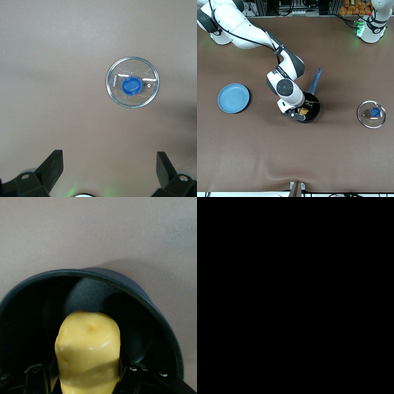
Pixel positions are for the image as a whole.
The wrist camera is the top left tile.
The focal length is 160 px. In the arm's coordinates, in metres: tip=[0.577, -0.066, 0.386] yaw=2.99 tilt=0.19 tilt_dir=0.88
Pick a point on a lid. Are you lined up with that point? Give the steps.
Lid: pixel (132, 82)
Where the gripper would land: (126, 93)
Gap right in the picture ≈ 0.015 m
Gap up in the picture ≈ 0.035 m
Picture right, in the arm's axes = (cos(yaw), sin(yaw)) = (cos(2.99), sin(2.99)) = (-0.989, 0.151)
Picture up, in the arm's axes = (-sin(yaw), cos(yaw)) = (-0.151, -0.989)
Move = gap right · picture right + gap up · picture up = 0.015 · (-0.989, 0.151) + 0.035 · (-0.151, -0.989) = (-0.020, -0.032) m
Target = tip + move = (0.577, -0.066) + (-0.020, -0.032) = (0.557, -0.098) m
Distance to move = √((-0.020)² + (-0.032)²) = 0.038 m
Lined up (within 0.02 m)? 0.038 ≥ 0.02, so no
